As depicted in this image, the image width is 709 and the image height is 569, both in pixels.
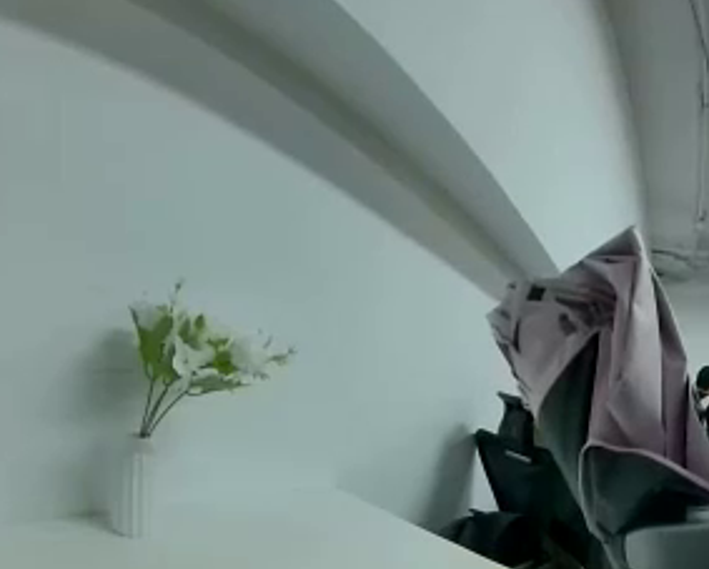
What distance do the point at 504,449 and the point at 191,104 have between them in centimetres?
105.0

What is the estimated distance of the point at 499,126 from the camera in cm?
82.5

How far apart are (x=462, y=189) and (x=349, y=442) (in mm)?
640

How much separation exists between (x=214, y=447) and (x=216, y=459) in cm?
2.0

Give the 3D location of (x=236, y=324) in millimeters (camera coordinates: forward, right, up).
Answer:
(588, -178, -55)

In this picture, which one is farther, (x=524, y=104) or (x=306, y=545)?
(x=524, y=104)

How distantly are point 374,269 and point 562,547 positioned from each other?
2.993ft

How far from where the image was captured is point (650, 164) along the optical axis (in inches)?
102.09

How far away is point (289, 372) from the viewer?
0.65m

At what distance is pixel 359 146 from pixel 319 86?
0.13 m

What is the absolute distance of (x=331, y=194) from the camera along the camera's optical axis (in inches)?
28.25

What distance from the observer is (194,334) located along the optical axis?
0.40 meters

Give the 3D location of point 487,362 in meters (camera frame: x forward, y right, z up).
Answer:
(1.141, 0.419, -0.234)

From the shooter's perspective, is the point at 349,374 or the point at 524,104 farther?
the point at 524,104

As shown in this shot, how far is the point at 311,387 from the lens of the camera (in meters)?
0.68

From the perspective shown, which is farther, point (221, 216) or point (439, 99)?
point (439, 99)

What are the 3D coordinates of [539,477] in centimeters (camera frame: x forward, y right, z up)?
(82.5, 48.7, -49.5)

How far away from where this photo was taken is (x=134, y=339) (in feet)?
1.59

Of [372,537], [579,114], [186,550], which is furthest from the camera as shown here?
[579,114]

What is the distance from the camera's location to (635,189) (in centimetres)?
231.7

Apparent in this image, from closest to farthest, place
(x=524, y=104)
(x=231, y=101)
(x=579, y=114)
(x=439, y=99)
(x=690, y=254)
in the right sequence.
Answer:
1. (x=231, y=101)
2. (x=439, y=99)
3. (x=524, y=104)
4. (x=579, y=114)
5. (x=690, y=254)

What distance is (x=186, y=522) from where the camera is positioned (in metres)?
0.45

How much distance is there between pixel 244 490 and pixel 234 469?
42 millimetres
